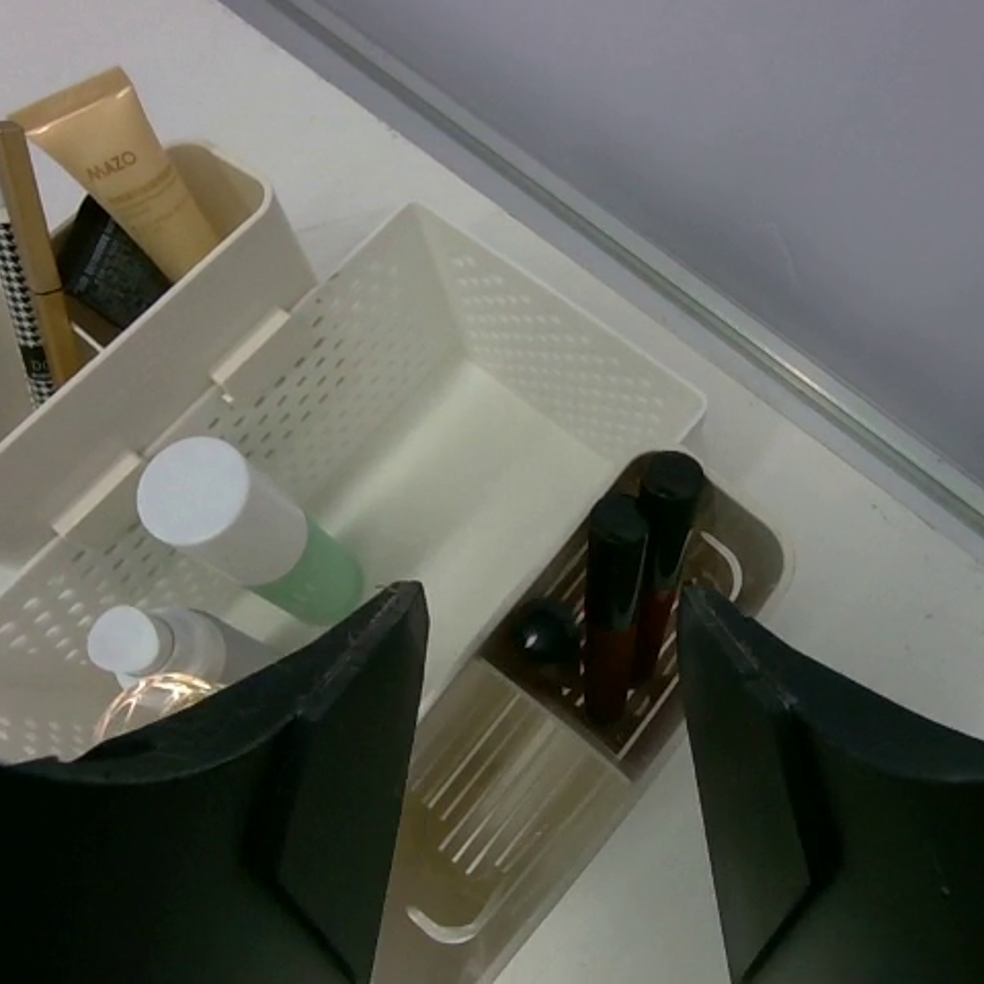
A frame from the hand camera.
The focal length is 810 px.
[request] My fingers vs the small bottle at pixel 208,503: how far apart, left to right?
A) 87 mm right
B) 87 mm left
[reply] B
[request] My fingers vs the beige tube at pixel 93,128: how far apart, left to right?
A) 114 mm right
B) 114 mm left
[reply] B
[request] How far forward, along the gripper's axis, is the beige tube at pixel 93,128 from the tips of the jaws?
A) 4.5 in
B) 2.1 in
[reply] A
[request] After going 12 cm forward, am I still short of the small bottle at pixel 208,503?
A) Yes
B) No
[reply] B
